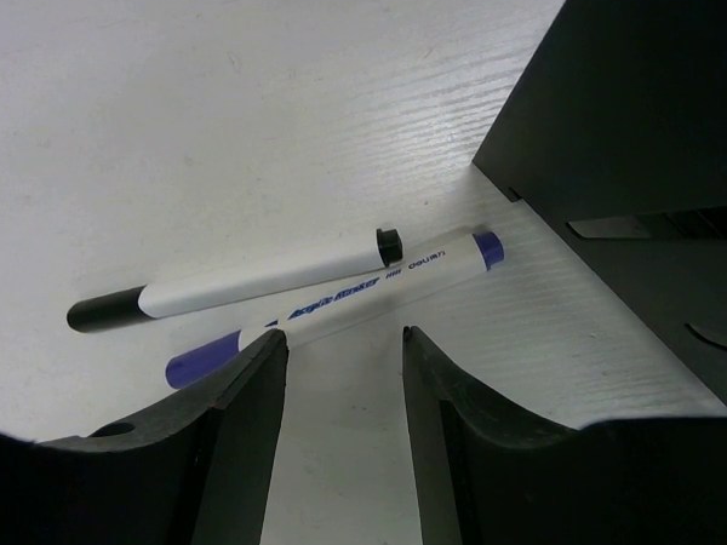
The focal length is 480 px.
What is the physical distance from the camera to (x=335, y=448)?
16.8 centimetres

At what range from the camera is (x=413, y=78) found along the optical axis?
0.156 m

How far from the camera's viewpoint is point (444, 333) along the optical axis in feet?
0.523

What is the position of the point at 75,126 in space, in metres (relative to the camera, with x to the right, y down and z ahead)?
(-0.105, -0.053, 0.173)

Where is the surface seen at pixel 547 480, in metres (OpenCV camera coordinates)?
(0.015, 0.017, 0.039)

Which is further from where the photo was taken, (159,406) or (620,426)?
(159,406)

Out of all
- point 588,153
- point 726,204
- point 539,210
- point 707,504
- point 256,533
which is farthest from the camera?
point 539,210

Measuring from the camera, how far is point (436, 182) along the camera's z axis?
0.516 feet

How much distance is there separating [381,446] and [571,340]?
0.073 m

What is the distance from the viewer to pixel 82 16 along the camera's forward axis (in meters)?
0.170

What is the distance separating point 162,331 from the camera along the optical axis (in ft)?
0.570

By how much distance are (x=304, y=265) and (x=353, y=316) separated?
0.92 inches

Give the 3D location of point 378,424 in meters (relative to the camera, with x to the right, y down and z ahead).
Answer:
(0.005, 0.053, 0.166)

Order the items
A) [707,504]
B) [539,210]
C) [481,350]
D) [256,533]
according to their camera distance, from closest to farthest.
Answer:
[707,504]
[256,533]
[539,210]
[481,350]

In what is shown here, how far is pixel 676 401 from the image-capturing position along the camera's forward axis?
0.498 ft

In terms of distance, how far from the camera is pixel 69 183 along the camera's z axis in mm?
175

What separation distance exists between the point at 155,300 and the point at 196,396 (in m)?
0.084

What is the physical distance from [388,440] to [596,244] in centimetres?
9.5

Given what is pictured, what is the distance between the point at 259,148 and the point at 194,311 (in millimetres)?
62

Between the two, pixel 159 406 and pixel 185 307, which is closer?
pixel 159 406

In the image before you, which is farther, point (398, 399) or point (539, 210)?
point (398, 399)

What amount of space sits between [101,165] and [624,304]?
0.612 ft

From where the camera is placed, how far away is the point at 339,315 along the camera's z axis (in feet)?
0.522
